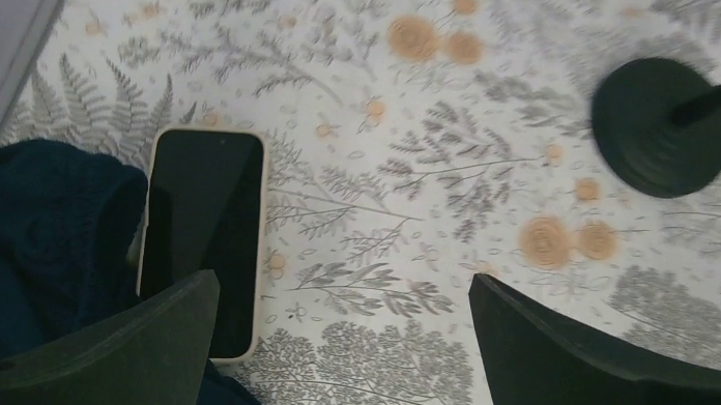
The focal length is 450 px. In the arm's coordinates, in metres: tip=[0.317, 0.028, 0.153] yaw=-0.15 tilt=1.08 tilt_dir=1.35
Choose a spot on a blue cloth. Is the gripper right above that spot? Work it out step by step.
Blue cloth: at (16, 241)
Where the gripper would land: (319, 299)
Offset right in the image ≈ -0.161 m
Offset up in the image ≈ 0.026 m
Image right, in the arm's axes = (cos(yaw), sin(yaw)) = (cos(-0.15), sin(-0.15)) = (0.989, -0.149)
Image up, in the arm's axes = (-sin(yaw), cos(yaw)) = (0.149, 0.989)
Move = offset right · image right + offset up · image up = -0.161 · (0.989, -0.149) + 0.026 · (0.149, 0.989) = (-0.155, 0.050) m
New position = tip + move = (0.317, 0.028) + (-0.155, 0.050) = (0.162, 0.078) m
Distance to move = √((-0.155)² + 0.050²) = 0.163 m
Lined up (within 0.02 m)? 0.163 ≥ 0.02, so no
